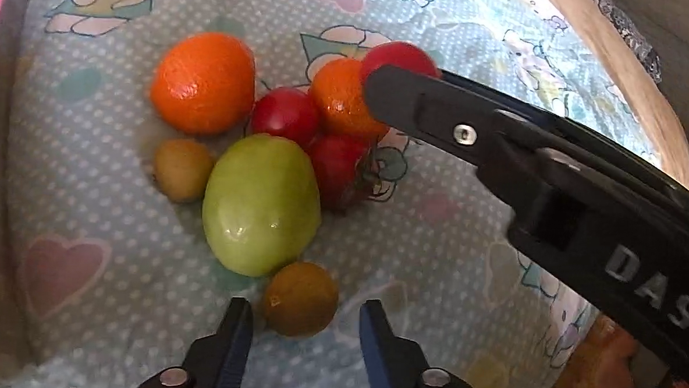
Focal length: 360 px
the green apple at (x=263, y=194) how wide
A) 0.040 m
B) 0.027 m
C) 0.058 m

A

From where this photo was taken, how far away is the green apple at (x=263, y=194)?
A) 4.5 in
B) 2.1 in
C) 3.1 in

A

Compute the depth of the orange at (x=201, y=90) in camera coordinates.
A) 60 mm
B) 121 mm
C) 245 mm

B

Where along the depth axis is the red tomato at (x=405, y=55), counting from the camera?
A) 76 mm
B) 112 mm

B

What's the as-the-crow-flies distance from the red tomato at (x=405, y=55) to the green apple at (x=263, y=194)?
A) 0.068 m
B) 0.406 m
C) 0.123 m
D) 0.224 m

A

